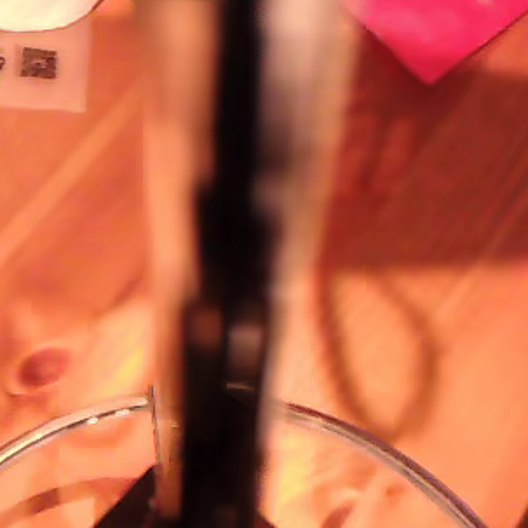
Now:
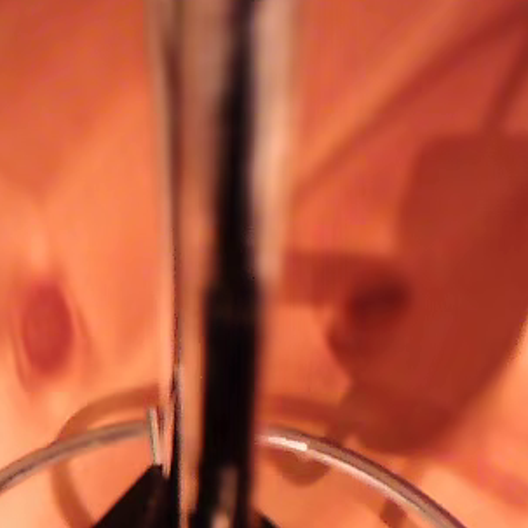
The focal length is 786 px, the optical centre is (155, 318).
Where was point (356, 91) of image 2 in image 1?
[24, 204]
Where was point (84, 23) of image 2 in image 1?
out of view
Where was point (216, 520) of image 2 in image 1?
on the gripper
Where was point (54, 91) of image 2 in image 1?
out of view
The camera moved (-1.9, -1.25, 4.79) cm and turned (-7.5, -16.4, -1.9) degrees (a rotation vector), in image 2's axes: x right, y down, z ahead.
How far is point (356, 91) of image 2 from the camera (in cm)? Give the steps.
In image 1: (24, 204)
Lens distortion: small
Without the rotation = (24, 204) rotated by (7.5, 16.4, 1.9) degrees = (256, 96)
Shift in x = 256 - 356 = -100 px
Pixels from centre = 256 - 155 = 101 px
Depth = (focal length · move right - pixels from centre · move ahead) / shift = (786 · (-1.9) - 101 · 4.79) / (-100) = (-1493.4 - 483.79) / (-100) = -1977.19 / (-100) = 19.8 cm
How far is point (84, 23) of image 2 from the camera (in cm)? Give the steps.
In image 1: out of view, so can't triangulate
Estimated depth ≈ 22.0 cm
